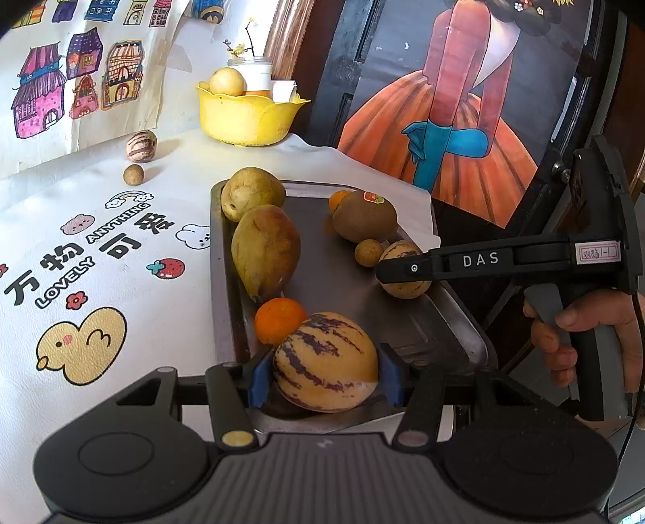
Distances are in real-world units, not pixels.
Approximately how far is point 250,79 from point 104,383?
473 millimetres

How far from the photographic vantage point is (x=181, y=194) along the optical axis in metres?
0.301

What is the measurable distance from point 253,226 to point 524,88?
87.1 centimetres

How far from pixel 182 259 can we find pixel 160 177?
0.177 metres

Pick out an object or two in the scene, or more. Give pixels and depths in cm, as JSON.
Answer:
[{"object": "orange", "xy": [279, 325], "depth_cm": 16.9}, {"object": "striped pepino melon", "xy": [325, 361], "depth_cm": 11.8}, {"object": "metal tray", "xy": [452, 323], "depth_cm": 23.8}]

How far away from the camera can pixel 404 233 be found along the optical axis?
1.044ft

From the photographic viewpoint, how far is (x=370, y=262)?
0.266 meters

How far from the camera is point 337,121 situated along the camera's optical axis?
0.749 metres

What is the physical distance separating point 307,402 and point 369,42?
2.737 ft

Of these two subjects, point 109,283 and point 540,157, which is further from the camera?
point 540,157

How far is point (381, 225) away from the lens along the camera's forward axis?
0.279m

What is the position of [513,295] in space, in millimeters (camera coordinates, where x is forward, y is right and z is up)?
(902, 666, -55)

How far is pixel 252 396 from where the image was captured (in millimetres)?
92

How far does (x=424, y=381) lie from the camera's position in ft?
0.283

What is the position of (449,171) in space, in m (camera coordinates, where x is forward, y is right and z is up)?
(0.773, 0.362, 0.313)

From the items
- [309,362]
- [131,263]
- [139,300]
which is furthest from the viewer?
[131,263]

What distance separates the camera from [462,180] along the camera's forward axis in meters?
0.781

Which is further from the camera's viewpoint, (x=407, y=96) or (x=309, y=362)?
(x=407, y=96)
